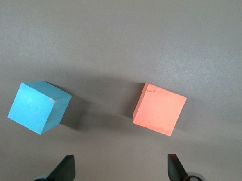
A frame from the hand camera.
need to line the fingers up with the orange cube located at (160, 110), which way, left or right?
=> Right
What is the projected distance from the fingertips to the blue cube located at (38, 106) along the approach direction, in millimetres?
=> ~78 mm
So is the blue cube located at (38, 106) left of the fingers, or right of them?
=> Left
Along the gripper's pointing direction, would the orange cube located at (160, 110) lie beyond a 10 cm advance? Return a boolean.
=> False
